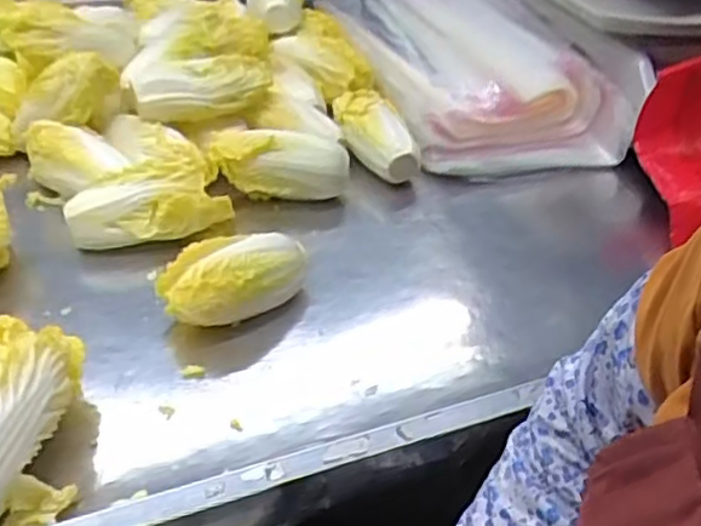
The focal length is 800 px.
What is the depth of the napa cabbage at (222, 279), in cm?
58.5
